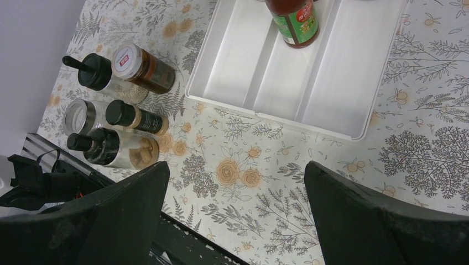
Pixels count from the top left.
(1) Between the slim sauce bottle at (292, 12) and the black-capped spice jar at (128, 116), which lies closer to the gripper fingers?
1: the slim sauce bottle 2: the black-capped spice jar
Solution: 1
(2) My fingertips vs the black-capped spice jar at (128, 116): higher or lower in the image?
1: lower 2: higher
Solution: 1
